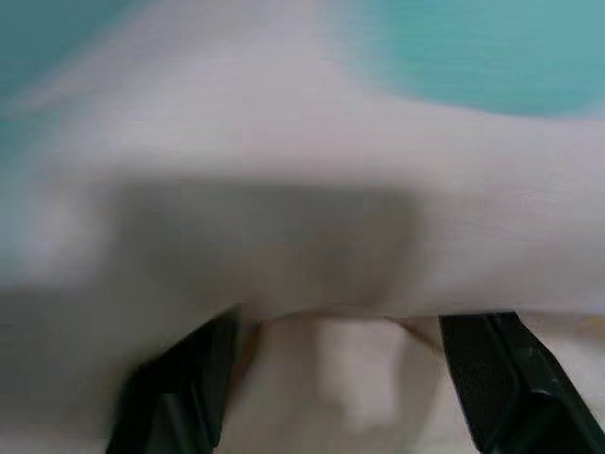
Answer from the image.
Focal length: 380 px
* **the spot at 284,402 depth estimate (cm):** 10.5
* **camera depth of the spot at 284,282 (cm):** 7.8
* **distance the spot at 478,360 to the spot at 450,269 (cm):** 2.3
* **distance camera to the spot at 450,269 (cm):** 6.9
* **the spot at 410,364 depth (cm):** 10.7
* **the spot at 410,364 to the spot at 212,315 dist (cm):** 6.1
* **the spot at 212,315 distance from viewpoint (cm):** 7.6
